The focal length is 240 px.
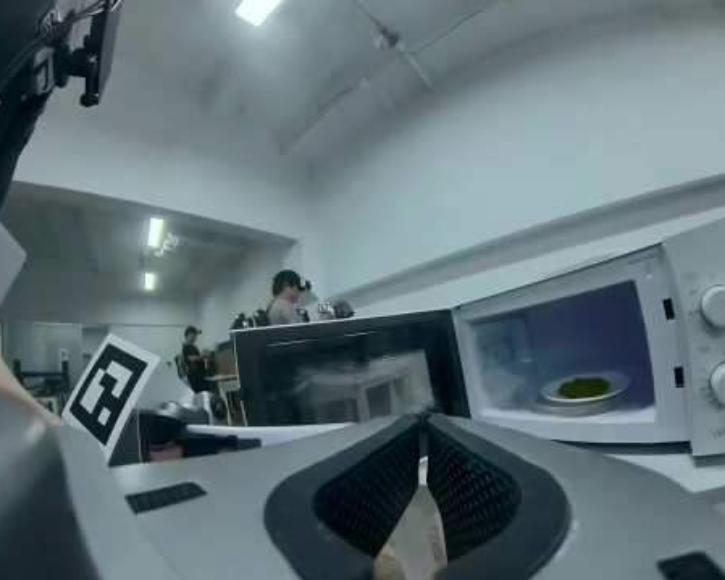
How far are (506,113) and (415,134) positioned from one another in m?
0.786

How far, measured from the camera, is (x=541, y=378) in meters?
0.472

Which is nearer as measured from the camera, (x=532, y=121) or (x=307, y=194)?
(x=532, y=121)

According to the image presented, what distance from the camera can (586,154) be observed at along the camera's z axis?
0.968 m

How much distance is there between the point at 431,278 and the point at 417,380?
1.576 metres

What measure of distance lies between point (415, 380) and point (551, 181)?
153.0 cm

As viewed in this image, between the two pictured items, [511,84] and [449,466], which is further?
[511,84]

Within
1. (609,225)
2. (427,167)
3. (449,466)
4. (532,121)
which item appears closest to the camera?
(449,466)

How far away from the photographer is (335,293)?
2475 mm

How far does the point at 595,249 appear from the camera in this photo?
104.0cm

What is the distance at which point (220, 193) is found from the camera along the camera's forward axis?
2.052m

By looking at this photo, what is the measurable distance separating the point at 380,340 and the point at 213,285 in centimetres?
502.3

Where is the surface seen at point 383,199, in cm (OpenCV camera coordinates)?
(16.6, -79.8, 209.5)

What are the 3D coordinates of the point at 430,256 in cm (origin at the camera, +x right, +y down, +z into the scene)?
(49.6, -25.6, 175.4)

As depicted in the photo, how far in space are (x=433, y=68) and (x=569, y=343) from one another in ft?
7.984

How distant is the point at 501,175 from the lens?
1369mm

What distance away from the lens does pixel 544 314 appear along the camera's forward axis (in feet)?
1.576

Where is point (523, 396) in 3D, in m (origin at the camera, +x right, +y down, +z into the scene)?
(0.309, 0.215, 0.387)

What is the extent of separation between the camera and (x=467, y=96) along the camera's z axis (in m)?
1.559

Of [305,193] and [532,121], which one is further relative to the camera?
[305,193]

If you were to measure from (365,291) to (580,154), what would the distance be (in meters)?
2.009

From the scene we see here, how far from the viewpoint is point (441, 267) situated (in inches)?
71.43

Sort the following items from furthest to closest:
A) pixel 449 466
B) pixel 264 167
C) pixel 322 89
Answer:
pixel 264 167 → pixel 322 89 → pixel 449 466
